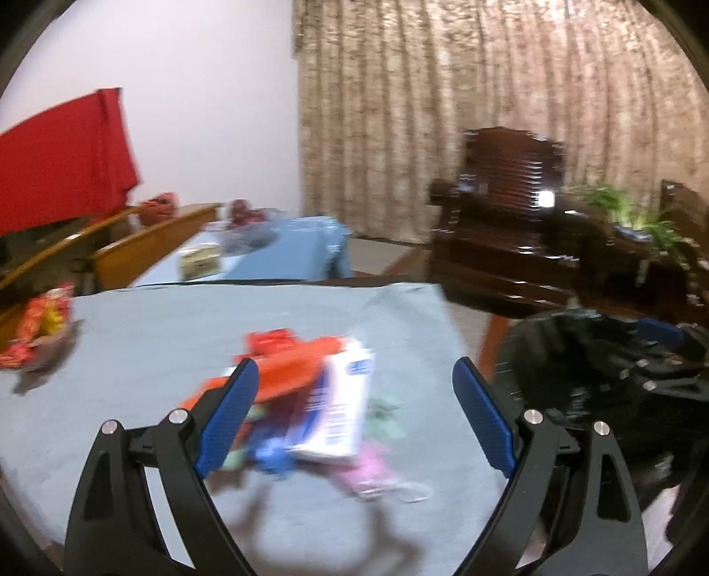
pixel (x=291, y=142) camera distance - 2.28 m
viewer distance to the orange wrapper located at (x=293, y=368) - 0.22 m
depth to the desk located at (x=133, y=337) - 0.39 m
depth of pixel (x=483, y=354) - 1.03 m
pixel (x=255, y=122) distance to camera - 1.85 m
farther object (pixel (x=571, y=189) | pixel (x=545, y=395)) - Pixel (x=571, y=189)
